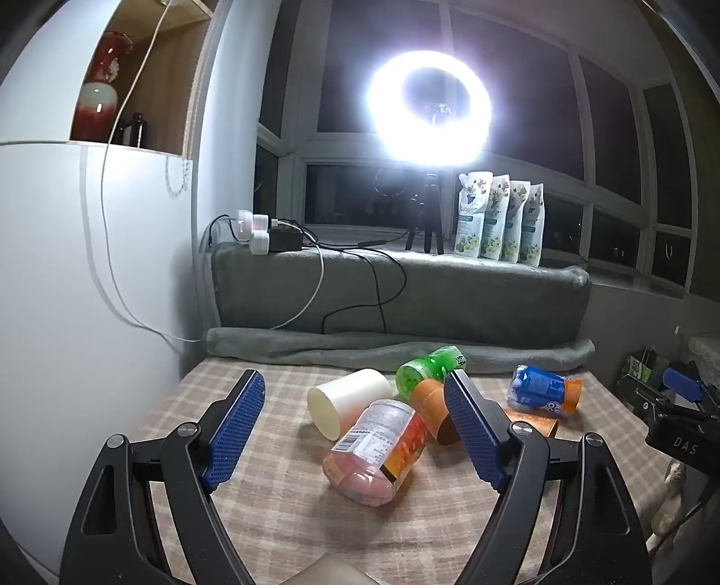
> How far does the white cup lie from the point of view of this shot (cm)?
Approximately 31.4 cm
